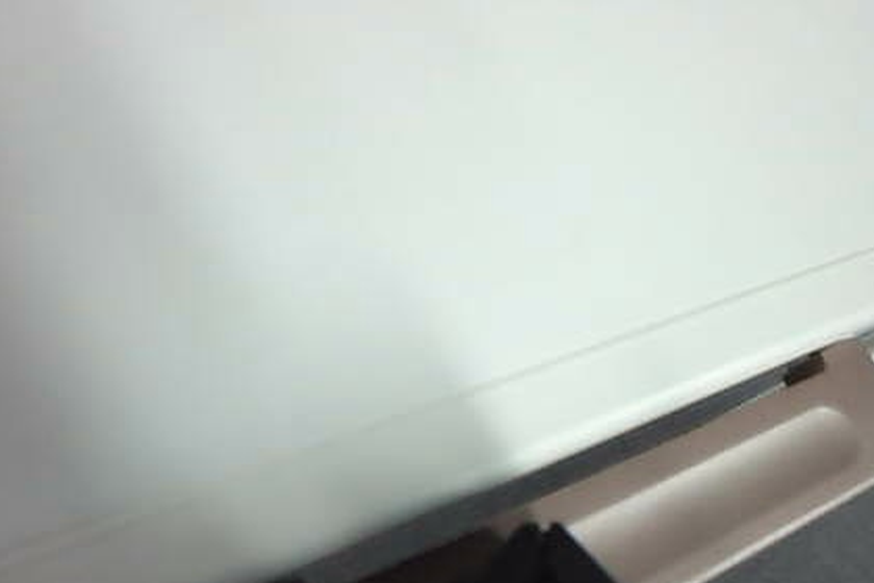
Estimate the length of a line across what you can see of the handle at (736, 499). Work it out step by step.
Actual span: about 2.4 cm
Edge pixels: (698, 427), (762, 549)
Span in pixels = sqrt((762 - 698)^2 + (549 - 427)^2) = 138 px
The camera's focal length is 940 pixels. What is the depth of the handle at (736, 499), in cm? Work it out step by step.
Depth = focal length * actual span / span in pixels = 940 * 2.4 / 138 = 16.3 cm
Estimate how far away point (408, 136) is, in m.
0.150
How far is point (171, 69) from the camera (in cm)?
13.7
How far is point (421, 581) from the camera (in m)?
0.138
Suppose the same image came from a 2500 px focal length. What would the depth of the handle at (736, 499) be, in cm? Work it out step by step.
Depth = focal length * actual span / span in pixels = 2500 * 2.4 / 138 = 43.5 cm
